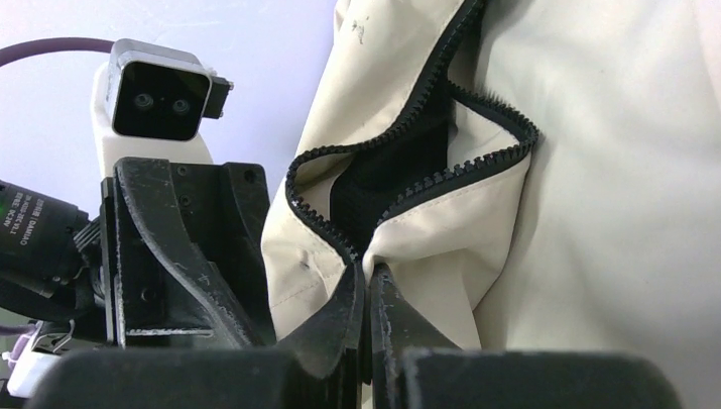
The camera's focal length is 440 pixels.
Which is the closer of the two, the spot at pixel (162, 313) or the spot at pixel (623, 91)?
the spot at pixel (623, 91)
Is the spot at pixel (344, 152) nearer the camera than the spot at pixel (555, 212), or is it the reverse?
the spot at pixel (555, 212)
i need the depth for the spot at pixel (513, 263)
15.7 centimeters
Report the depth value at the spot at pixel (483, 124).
18.4 centimeters
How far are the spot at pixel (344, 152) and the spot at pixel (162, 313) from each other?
10.9 centimeters
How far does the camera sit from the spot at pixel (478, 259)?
16.1 centimeters
